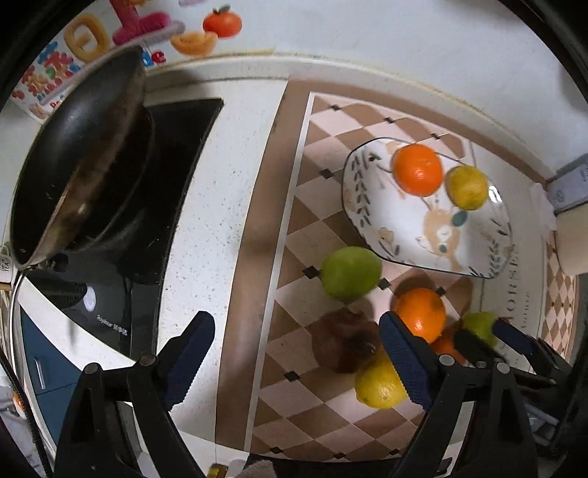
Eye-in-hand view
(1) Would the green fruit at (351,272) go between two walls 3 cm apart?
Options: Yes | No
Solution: No
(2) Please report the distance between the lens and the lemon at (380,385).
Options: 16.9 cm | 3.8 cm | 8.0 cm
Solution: 16.9 cm
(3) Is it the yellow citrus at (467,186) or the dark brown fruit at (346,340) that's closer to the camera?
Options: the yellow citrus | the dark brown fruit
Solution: the dark brown fruit
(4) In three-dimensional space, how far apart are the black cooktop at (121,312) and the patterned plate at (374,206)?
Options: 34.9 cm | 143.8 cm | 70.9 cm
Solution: 34.9 cm
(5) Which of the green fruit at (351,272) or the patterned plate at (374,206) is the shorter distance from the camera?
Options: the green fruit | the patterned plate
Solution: the green fruit
